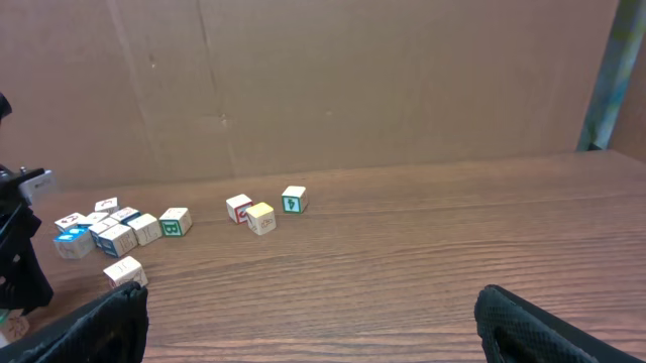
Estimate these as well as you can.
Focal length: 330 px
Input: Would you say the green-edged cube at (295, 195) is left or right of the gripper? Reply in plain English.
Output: From the hand's current position, the green-edged cube at (295, 195) is to the left.
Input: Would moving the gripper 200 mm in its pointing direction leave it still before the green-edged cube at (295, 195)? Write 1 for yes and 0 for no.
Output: 1
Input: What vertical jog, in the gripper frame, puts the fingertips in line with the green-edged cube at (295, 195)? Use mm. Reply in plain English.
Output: For the arm to point straight at the green-edged cube at (295, 195), its up/down shift in gripper coordinates is 153 mm down.
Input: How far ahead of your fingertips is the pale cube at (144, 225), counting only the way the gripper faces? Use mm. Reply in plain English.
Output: Looking down the gripper's axis, the fingertips are behind the pale cube at (144, 225) by 308 mm.
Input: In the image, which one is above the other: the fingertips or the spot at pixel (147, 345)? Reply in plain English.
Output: The fingertips appear above the spot at pixel (147, 345) in the image.
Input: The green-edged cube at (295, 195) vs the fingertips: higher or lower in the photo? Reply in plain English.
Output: The green-edged cube at (295, 195) is higher in the photo.
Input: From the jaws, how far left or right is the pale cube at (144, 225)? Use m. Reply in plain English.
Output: Seen from the wrist camera, the pale cube at (144, 225) is offset from the fingertips by 0.243 m left.
